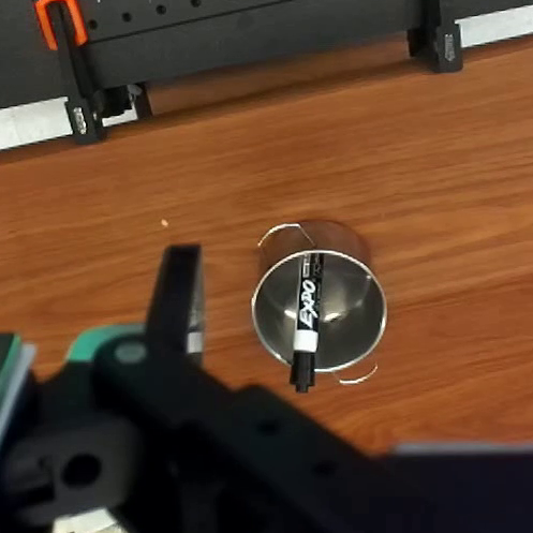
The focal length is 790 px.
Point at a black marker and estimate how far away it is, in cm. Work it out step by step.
Position in the image: (309, 284)
Endpoints: (301, 392), (313, 253)
Size in pixels = sqrt((313 - 301)^2 + (392 - 253)^2) = 140 px
Actual size ≈ 9.9 cm
Depth = focal length * actual size / size in pixels = 790 * 9.9 / 140 = 55.9 cm
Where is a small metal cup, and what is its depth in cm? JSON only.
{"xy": [352, 304], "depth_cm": 62.1}
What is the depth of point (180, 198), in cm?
60.7
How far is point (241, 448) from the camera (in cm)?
8.7
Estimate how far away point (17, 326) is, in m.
0.644
